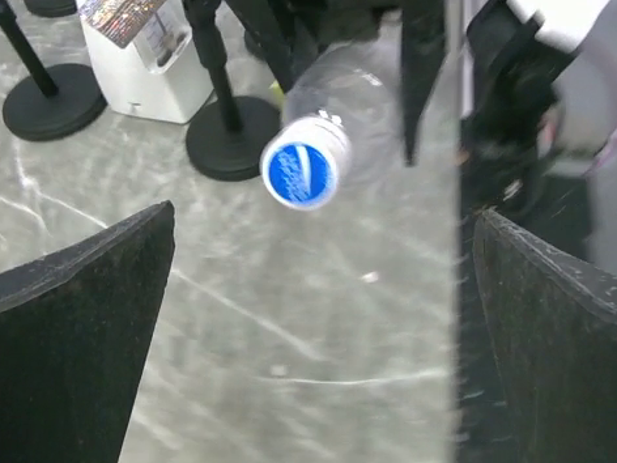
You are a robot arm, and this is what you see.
(1) Give the along-axis distance from the fingertip plane to the white bottle cap at (303, 164). A rough figure will do. Tell me briefly.
Solution: 4 cm ahead.
(2) how much do we shift the wrist sideways to center the fingers on the white bottle cap at (303, 164)
A rough figure will do. Tell me briefly.
Solution: Estimate: 1 cm to the left.
